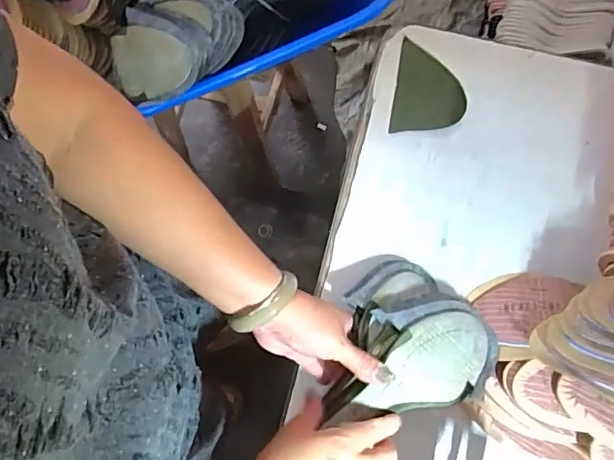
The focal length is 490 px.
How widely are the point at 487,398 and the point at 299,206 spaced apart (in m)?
0.951

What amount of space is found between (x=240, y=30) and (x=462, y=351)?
0.447 metres

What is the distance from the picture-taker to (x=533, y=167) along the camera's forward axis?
55.5 centimetres

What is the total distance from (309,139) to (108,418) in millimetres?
1213

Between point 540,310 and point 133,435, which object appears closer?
point 133,435

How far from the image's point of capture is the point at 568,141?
55.3cm

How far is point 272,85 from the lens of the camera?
1.166 metres

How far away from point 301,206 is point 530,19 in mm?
741

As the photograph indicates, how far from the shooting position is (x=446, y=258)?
0.560m

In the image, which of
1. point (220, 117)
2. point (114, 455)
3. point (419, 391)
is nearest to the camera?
point (114, 455)

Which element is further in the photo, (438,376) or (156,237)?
(438,376)

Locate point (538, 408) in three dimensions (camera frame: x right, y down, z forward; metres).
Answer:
(0.219, 0.169, 0.467)

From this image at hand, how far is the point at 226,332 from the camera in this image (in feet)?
3.945

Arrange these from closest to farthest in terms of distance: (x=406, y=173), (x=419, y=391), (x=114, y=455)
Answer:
(x=114, y=455), (x=419, y=391), (x=406, y=173)

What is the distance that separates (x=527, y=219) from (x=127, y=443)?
1.524 ft

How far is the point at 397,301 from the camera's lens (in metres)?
0.498

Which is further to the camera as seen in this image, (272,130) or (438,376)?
(272,130)

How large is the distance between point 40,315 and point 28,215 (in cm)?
3.7

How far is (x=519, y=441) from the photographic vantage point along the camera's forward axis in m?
0.492

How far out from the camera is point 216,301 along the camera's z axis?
0.415 m

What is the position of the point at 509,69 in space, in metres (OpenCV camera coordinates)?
(0.243, -0.193, 0.594)

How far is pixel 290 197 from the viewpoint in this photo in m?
1.398

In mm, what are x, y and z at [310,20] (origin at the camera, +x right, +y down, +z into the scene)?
(5, -309, 728)
